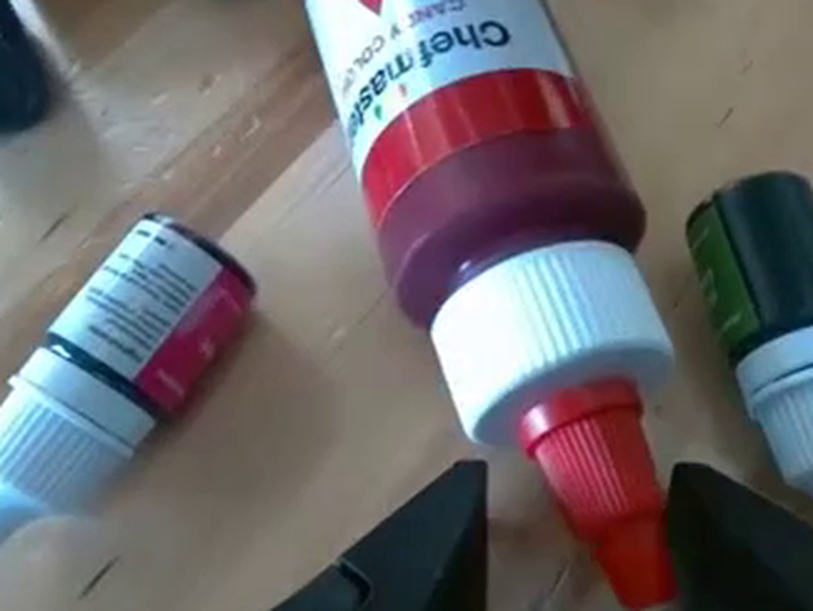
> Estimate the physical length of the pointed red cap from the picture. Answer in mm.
Approximately 26mm.
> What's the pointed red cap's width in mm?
Approximately 12mm.
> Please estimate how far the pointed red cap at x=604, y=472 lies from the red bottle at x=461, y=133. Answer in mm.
Approximately 44mm.
